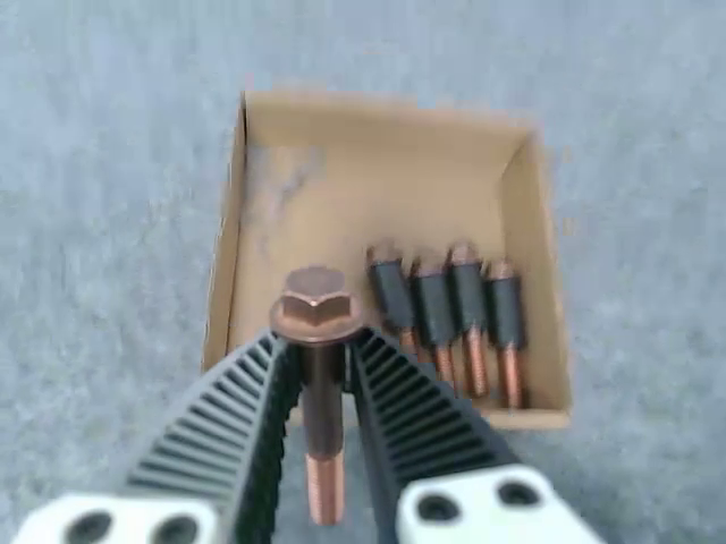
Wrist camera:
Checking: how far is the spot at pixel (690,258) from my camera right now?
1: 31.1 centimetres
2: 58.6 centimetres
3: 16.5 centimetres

1: 31.1 centimetres

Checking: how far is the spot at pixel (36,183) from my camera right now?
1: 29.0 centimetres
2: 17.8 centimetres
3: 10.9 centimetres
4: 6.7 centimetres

1: 29.0 centimetres

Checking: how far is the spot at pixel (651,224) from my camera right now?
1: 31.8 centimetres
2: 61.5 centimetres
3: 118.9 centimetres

1: 31.8 centimetres

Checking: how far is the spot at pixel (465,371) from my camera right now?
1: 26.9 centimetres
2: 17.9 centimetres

1: 26.9 centimetres

